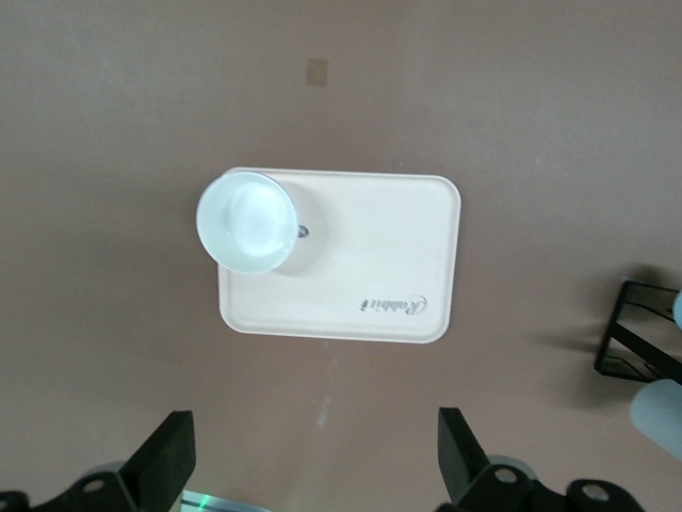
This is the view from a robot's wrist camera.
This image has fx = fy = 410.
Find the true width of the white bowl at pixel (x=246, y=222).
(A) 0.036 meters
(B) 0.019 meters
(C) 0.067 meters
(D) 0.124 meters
D
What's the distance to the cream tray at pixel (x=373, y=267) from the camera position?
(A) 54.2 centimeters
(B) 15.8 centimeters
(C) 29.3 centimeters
A
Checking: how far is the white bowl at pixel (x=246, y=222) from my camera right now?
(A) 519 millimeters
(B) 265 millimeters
A
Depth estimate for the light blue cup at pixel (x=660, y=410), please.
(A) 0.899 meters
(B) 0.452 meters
B
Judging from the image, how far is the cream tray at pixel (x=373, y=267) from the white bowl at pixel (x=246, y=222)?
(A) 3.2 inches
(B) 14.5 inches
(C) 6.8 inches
C
